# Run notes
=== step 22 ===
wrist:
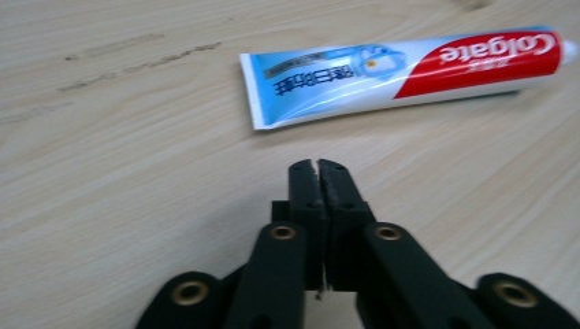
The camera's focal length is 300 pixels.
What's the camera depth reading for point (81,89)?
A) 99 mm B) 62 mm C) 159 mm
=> C)
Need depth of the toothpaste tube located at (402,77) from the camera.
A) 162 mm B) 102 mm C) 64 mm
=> A)
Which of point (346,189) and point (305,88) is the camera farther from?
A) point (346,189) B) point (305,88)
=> B)
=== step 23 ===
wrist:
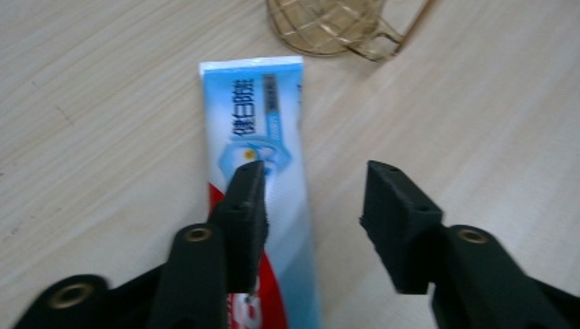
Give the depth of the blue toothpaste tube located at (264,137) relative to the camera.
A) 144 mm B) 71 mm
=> A)
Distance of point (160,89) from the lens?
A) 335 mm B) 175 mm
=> B)
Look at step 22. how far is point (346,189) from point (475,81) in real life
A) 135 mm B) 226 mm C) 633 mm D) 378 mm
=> A)
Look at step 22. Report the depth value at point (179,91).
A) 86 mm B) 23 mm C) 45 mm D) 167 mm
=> D)
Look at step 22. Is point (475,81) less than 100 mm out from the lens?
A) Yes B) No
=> B)
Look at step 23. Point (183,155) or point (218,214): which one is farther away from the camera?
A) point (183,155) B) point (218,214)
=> A)
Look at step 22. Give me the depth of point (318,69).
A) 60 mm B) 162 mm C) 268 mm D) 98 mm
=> B)
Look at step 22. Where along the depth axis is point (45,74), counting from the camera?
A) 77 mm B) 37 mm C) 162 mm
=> C)
